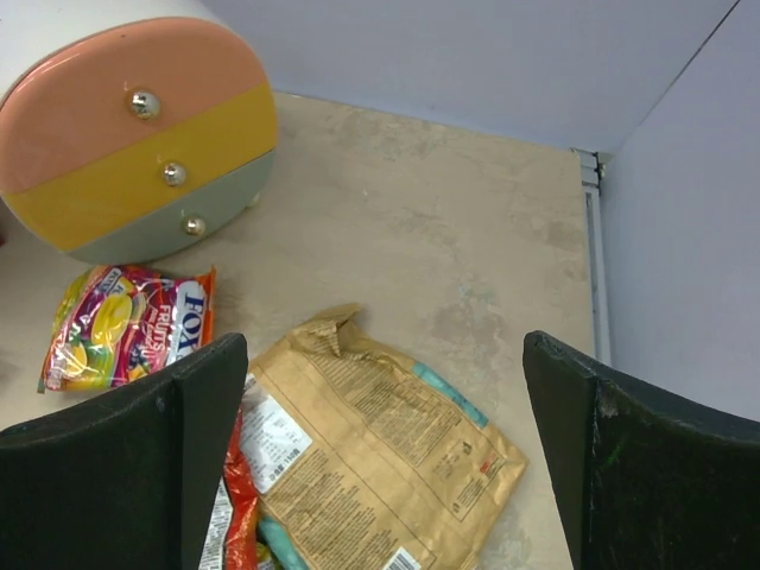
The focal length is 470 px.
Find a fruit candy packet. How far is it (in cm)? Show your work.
Location: (127, 320)
Edge pixels: (53, 329), (211, 323)
Apparent size = sqrt((211 - 53)^2 + (329 - 323)^2) = 158 px
True size: about 14.0 cm
Distance = focal length * true size / apparent size = 470 * 14.0 / 158 = 41.6 cm
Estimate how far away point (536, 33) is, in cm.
54.5
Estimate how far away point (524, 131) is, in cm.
66.6
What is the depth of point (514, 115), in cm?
64.8
